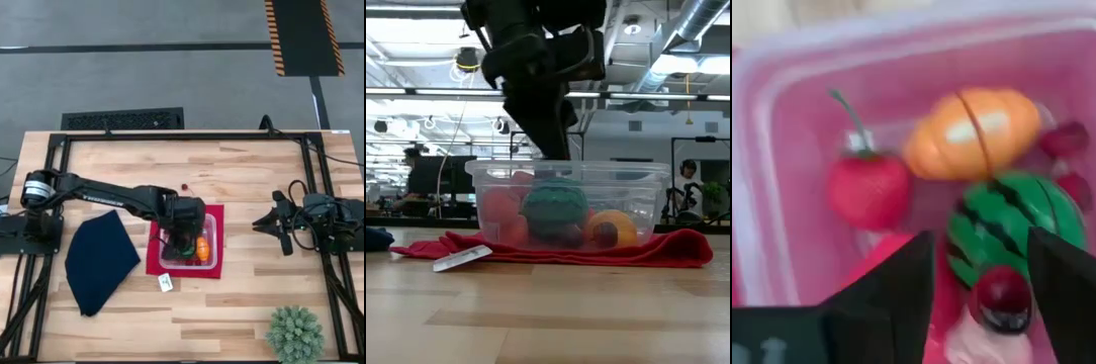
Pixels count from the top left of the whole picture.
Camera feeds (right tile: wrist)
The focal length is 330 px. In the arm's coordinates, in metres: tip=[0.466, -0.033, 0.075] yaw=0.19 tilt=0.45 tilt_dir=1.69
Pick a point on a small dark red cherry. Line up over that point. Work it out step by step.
Small dark red cherry: at (1005, 293)
Going straight down, the gripper lands at: (974, 238)
Gap right in the picture ≈ 0.010 m
Gap up in the picture ≈ -0.019 m
Picture right, in the arm's axes = (cos(yaw), sin(yaw)) = (cos(0.19), sin(0.19)) = (0.982, 0.189)
Picture up, in the arm's axes = (-sin(yaw), cos(yaw)) = (-0.189, 0.982)
Move = gap right × picture right + gap up × picture up = 0.010 × (0.982, 0.189) + (-0.019) × (-0.189, 0.982) = (0.013, -0.017) m
New position = tip + move = (0.466, -0.033) + (0.013, -0.017) = (0.479, -0.050) m
Length of the move = √(0.013² + (-0.017)²) = 0.021 m
Already lined up (within 0.02 m)? 0.021 ≥ 0.02, so no
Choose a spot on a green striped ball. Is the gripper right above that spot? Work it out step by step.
Green striped ball: at (1012, 218)
Going straight down, the gripper lands at: (974, 238)
Gap right in the picture ≈ 0.014 m
Gap up in the picture ≈ 0.008 m
Picture right, in the arm's axes = (cos(yaw), sin(yaw)) = (cos(0.19), sin(0.19)) = (0.982, 0.189)
Picture up, in the arm's axes = (-sin(yaw), cos(yaw)) = (-0.189, 0.982)
Move = gap right × picture right + gap up × picture up = 0.014 × (0.982, 0.189) + 0.008 × (-0.189, 0.982) = (0.012, 0.011) m
New position = tip + move = (0.466, -0.033) + (0.012, 0.011) = (0.478, -0.022) m
Length of the move = √(0.012² + 0.011²) = 0.016 m
Lined up (within 0.02 m)? 0.016 < 0.02, so yes
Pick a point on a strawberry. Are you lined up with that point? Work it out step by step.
Strawberry: at (868, 189)
Going straight down, the gripper lands at: (974, 238)
Gap right in the picture ≈ -0.046 m
Gap up in the picture ≈ 0.021 m
Picture right, in the arm's axes = (cos(yaw), sin(yaw)) = (cos(0.19), sin(0.19)) = (0.982, 0.189)
Picture up, in the arm's axes = (-sin(yaw), cos(yaw)) = (-0.189, 0.982)
Move = gap right × picture right + gap up × picture up = -0.046 × (0.982, 0.189) + 0.021 × (-0.189, 0.982) = (-0.049, 0.012) m
New position = tip + move = (0.466, -0.033) + (-0.049, 0.012) = (0.417, -0.021) m
Length of the move = √((-0.049)² + 0.012²) = 0.050 m
Lined up (within 0.02 m)? 0.050 ≥ 0.02, so no
